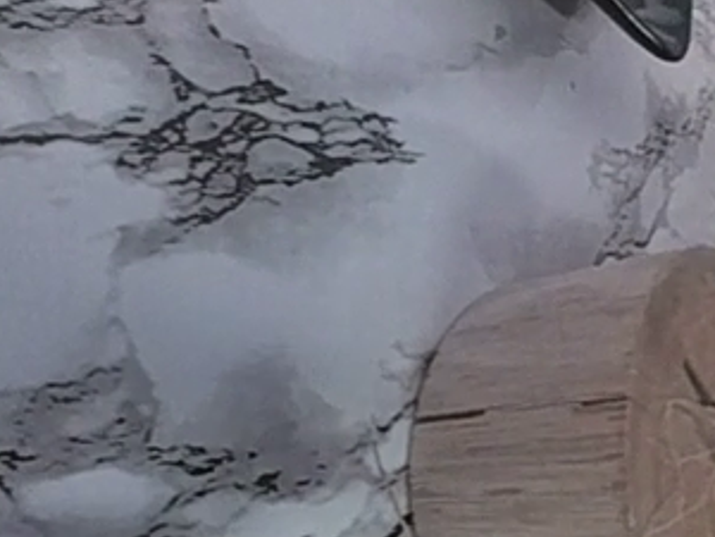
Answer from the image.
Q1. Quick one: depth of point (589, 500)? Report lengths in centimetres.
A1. The depth is 12.4 cm.

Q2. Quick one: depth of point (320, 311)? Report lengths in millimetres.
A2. Depth: 149 mm.

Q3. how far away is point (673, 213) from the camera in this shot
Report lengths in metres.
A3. Depth: 0.256 m.

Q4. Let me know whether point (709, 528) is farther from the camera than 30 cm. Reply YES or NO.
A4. NO

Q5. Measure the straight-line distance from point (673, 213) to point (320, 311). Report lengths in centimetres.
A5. Looks like 15.7 cm.

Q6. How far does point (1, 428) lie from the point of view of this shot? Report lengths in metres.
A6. Approximately 0.106 m.

